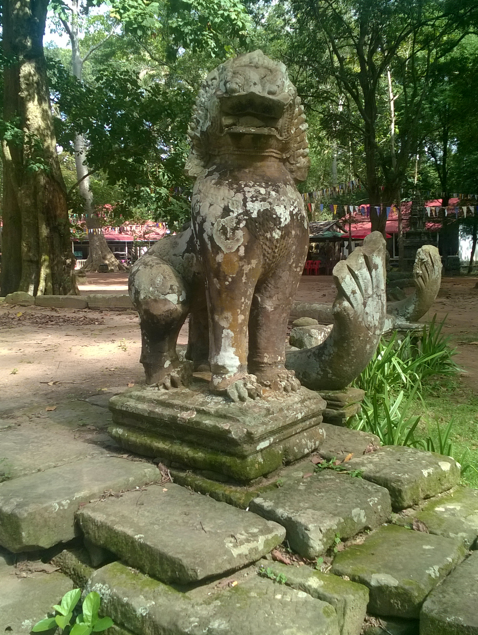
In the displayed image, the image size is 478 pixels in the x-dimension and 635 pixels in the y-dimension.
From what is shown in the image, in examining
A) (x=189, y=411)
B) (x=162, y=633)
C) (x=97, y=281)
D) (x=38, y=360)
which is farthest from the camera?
(x=97, y=281)

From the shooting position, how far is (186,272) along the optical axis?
2338 mm

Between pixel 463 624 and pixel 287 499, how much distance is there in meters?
0.62

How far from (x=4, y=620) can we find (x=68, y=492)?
0.40 m

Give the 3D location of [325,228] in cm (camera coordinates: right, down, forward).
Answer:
(393, -408, 2582)

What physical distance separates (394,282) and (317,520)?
1338 centimetres

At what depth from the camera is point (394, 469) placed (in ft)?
6.99

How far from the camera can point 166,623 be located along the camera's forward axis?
147 centimetres

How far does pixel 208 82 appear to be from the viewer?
225 cm

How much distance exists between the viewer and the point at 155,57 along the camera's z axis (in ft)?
69.5

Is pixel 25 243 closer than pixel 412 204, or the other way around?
pixel 25 243

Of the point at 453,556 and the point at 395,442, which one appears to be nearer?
the point at 453,556

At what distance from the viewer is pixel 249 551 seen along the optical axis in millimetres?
1638

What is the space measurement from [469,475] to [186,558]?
6.23ft

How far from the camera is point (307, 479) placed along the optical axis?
2.04m

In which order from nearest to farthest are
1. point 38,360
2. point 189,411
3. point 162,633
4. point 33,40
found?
point 162,633 < point 189,411 < point 38,360 < point 33,40

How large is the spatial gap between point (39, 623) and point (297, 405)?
110 cm

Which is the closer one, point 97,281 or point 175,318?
point 175,318

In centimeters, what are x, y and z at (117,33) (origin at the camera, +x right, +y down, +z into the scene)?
(-504, -1177, 2312)

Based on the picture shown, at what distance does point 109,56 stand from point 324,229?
11712 mm

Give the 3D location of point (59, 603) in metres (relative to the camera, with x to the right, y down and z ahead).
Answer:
(-0.54, 0.86, 1.73)

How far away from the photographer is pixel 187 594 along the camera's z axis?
155cm

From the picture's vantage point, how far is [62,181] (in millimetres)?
10845
